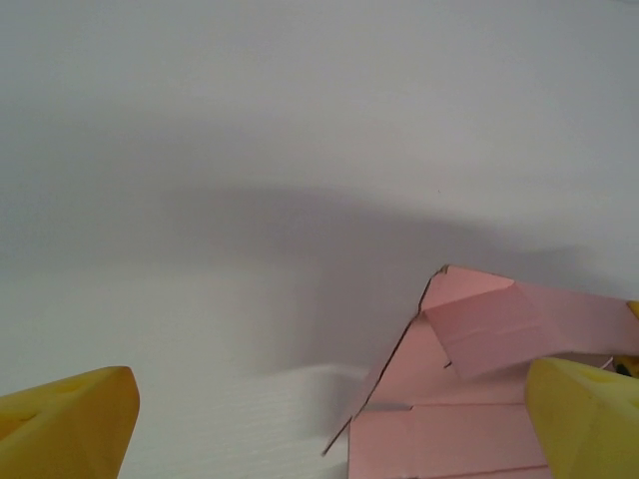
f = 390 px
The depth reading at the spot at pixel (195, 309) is 0.233 meters.
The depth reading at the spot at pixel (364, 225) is 0.290 meters.
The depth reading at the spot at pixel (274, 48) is 0.313 meters.
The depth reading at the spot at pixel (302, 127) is 0.298 meters.
